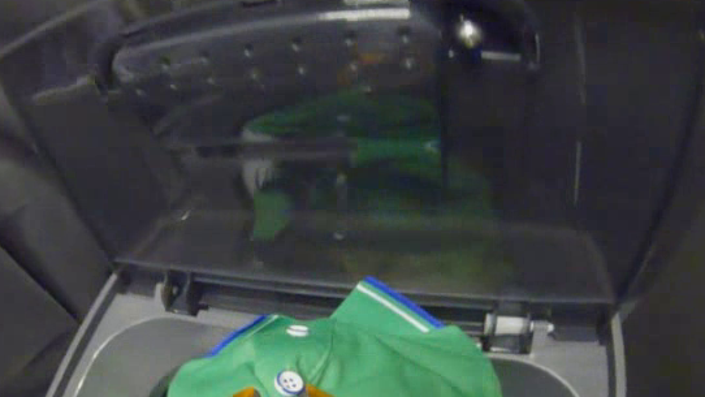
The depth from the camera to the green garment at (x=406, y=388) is 130 millimetres.
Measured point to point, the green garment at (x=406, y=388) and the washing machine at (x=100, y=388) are 270 millimetres apart.
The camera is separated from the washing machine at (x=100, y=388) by 256 millimetres.
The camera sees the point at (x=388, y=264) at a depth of 247 millimetres.
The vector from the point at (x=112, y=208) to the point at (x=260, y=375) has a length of 193 millimetres.
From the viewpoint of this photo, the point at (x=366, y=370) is 135 millimetres away.
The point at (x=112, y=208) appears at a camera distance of 253 millimetres.
